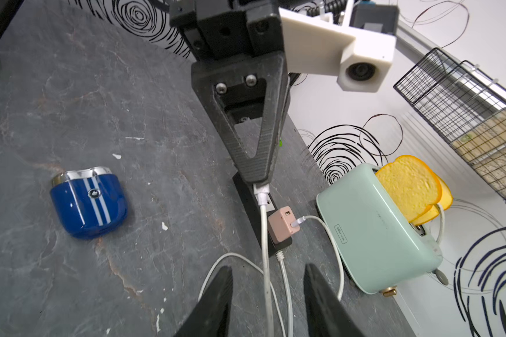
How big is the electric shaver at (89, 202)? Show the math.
True span ≈ 6.9 cm
Edge pixels: (78, 170), (102, 235)
Span in pixels = √((102 - 78)² + (235 - 170)²) = 69 px
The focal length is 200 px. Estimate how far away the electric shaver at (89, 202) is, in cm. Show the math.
Depth = focal length · true span / span in pixels = 200 · 6.9 / 69 = 20.0 cm
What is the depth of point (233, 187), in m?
0.379
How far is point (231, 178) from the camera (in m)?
0.391
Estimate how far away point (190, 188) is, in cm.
31.8
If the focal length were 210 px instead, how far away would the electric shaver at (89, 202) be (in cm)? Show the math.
Depth = focal length · true span / span in pixels = 210 · 6.9 / 69 = 21.0 cm
